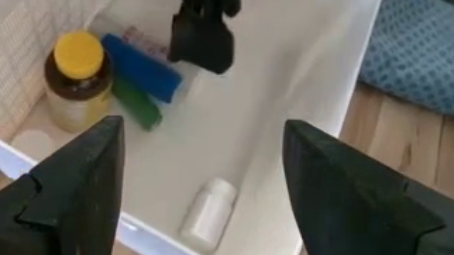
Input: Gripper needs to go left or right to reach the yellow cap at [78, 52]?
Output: That's left.
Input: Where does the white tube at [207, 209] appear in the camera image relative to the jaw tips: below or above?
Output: The white tube at [207, 209] appears below the jaw tips in the camera image.
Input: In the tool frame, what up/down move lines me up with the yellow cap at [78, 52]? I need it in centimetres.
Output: Go 9.1 centimetres down.
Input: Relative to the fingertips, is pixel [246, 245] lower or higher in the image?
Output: Pixel [246, 245] is lower in the image.
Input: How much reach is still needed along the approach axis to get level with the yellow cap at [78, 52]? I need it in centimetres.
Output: I'd say 33.6 centimetres.
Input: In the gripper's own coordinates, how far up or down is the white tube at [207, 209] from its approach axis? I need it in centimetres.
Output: It's 26.8 centimetres down in the gripper's frame.
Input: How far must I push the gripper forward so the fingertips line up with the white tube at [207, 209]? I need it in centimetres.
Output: Approximately 32.2 centimetres.
